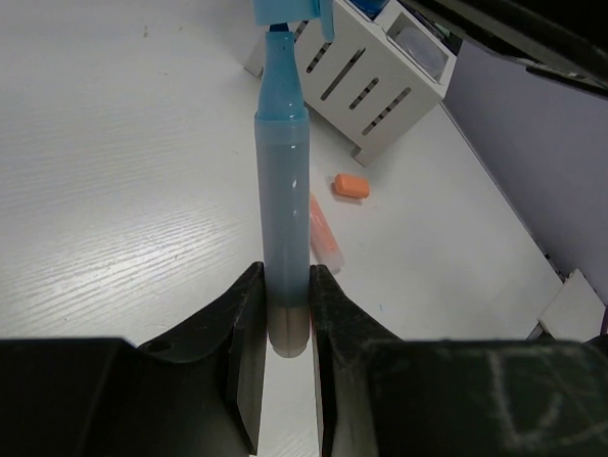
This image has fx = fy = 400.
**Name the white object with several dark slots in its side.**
a slotted white rack or basket

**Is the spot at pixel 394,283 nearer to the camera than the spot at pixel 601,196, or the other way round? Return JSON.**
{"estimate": "spot at pixel 394,283"}

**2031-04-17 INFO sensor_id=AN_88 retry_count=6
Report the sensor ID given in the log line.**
The sensor ID is AN_88.

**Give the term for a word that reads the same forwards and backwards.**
a palindrome

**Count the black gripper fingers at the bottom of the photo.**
There are two black gripper fingers.

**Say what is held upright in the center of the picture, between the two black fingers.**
a translucent blue tube

